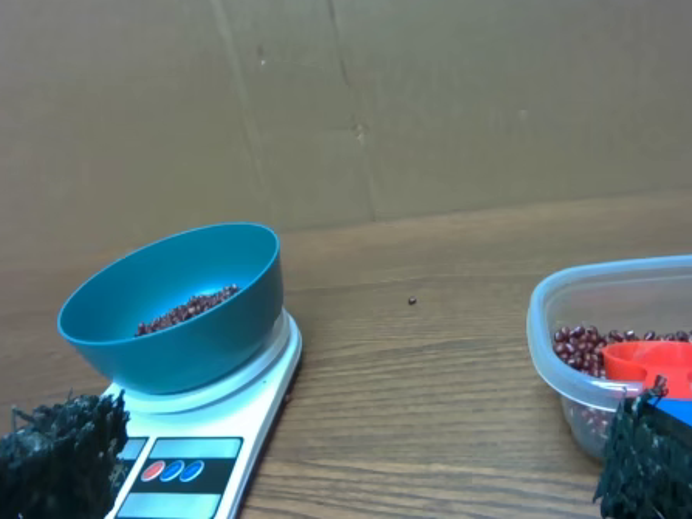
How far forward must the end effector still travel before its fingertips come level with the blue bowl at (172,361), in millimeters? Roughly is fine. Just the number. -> 188
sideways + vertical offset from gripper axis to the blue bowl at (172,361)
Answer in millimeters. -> 128 to the left; 136 down
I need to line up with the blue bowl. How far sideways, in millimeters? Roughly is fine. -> 128 to the left
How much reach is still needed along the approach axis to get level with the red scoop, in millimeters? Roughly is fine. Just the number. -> 132
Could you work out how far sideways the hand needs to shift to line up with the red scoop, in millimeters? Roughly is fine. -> 135 to the right
